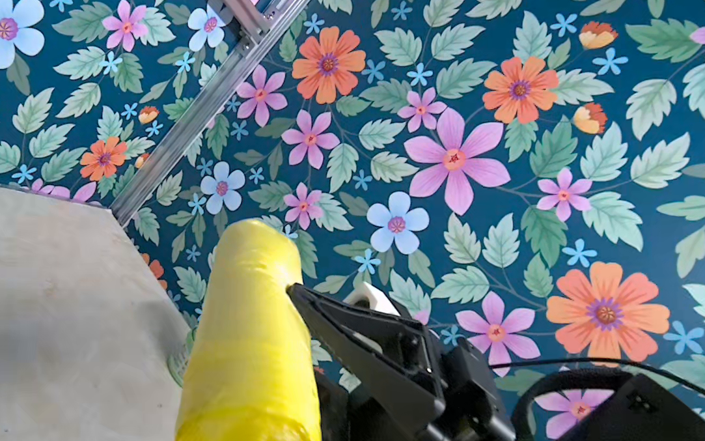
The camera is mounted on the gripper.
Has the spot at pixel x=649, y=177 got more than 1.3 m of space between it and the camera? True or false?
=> False
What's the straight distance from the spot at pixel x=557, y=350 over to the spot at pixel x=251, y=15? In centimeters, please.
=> Looks like 61.9 cm.
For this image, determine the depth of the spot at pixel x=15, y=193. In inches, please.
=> The camera is 20.4 in from the spot at pixel x=15, y=193.
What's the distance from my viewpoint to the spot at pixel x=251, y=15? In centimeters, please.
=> 66.7 cm.
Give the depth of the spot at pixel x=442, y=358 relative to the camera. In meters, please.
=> 0.231 m, roughly.
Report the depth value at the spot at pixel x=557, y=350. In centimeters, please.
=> 64.8 cm or so.
